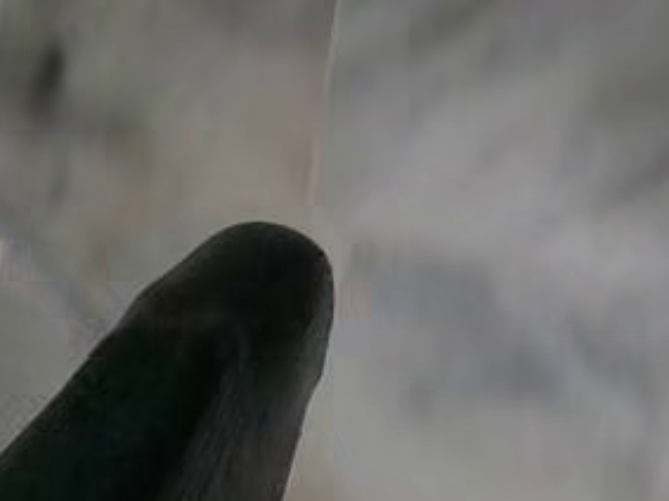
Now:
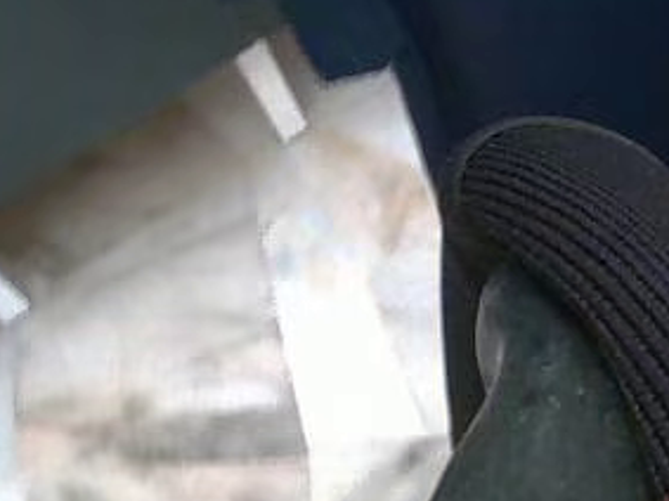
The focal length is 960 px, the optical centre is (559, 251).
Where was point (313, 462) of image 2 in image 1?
out of view
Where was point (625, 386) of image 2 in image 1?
on the gripper
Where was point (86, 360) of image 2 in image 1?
out of view
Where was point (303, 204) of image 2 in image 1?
out of view
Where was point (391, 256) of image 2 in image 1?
out of view
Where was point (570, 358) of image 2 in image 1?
on the gripper
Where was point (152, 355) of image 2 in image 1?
out of view
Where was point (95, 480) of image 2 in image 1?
out of view
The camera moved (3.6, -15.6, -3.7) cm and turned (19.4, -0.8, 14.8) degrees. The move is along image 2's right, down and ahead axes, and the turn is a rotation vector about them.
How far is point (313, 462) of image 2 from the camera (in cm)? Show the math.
In image 1: out of view, so can't triangulate
Depth by eye ~ 97.3 cm
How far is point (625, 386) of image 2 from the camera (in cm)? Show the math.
In image 1: it moves with the camera, so can't triangulate
Depth by eye ~ 6.6 cm
